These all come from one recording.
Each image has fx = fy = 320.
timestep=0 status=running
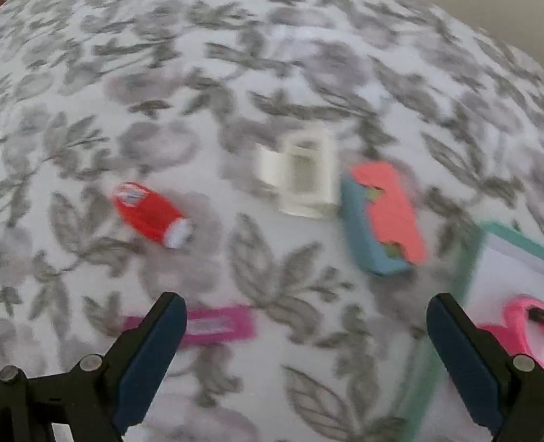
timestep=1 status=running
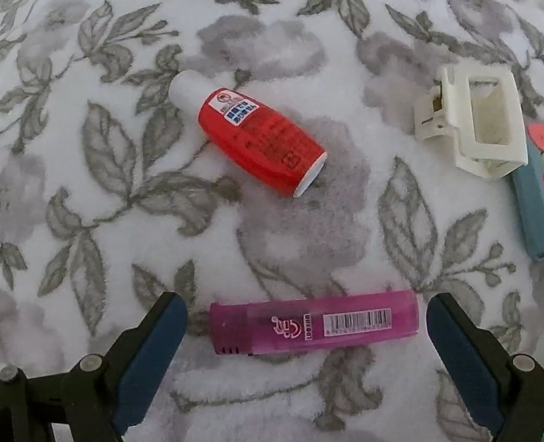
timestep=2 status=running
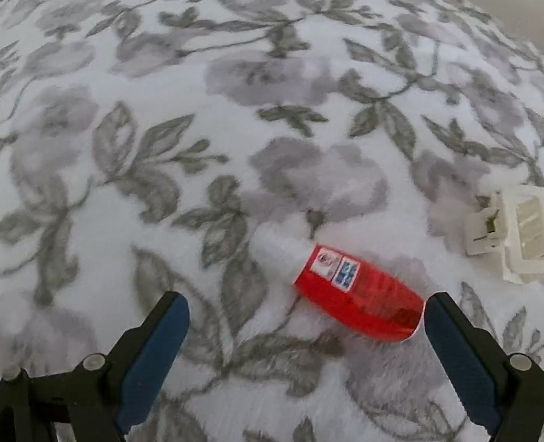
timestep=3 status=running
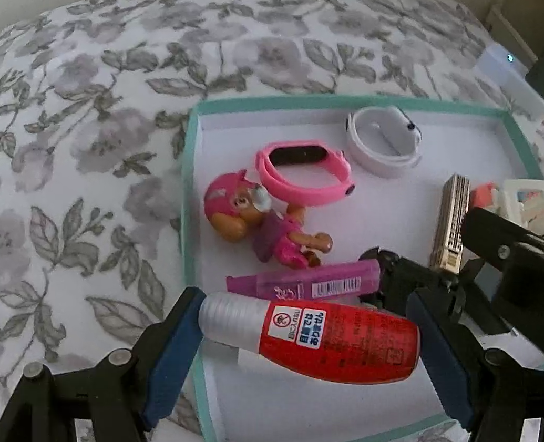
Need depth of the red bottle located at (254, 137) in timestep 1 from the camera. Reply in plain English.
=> Somewhere near 0.119 m.
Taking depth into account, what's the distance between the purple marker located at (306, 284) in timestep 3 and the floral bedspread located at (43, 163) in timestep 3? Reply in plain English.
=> I get 0.246 m.
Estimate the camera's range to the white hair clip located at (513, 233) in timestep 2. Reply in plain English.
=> Approximately 0.132 m.
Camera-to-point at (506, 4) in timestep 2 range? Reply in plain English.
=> 0.258 m from the camera.
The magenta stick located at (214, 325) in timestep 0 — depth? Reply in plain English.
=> 0.176 m from the camera.
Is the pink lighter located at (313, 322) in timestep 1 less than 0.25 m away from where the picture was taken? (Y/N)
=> Y
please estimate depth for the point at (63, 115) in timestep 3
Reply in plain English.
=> 0.250 m or so.
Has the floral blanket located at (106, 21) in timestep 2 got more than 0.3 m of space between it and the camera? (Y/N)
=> N
